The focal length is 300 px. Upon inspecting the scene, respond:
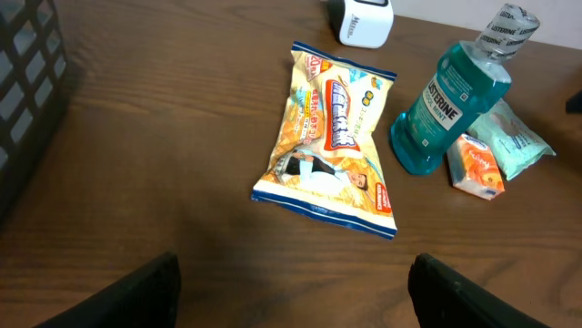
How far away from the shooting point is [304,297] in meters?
0.229

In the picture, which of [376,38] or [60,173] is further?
[376,38]

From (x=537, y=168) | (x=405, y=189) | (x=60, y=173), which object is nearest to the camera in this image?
(x=60, y=173)

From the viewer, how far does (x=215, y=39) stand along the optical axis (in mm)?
410

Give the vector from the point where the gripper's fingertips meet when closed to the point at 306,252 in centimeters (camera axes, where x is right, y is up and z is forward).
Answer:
(1.2, -4.1, 15.6)

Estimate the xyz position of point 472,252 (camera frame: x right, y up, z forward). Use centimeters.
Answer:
(17.9, -8.8, 29.3)

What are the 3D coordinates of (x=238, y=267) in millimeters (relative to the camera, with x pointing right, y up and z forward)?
(-43, -80, 231)

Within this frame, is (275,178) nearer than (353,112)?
Yes

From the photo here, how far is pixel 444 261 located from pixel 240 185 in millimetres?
206

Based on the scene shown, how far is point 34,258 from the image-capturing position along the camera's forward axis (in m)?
0.201

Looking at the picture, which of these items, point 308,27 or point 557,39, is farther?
point 557,39

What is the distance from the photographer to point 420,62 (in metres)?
0.518

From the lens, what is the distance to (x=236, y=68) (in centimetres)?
38.1

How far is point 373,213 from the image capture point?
0.267 meters

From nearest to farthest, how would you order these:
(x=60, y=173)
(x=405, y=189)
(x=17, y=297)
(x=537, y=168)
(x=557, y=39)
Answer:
(x=17, y=297)
(x=60, y=173)
(x=405, y=189)
(x=537, y=168)
(x=557, y=39)

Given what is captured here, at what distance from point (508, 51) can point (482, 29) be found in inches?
22.52

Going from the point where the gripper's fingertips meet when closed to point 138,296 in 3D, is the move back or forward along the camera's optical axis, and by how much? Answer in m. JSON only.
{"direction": "back", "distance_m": 0.020}

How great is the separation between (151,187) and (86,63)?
0.184m

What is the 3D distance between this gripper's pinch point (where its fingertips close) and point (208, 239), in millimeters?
160

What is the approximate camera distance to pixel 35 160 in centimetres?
24.1

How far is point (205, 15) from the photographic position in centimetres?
44.2

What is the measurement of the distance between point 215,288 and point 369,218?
0.466 ft

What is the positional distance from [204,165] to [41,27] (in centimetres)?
15.5

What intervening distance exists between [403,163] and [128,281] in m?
0.320

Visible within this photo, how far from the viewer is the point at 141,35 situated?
1.234 feet

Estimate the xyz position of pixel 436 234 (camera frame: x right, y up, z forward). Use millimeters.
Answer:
(145, -71, 297)

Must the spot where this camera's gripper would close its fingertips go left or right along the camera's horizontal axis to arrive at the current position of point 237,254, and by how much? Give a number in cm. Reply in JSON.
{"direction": "left", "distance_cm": 4.3}
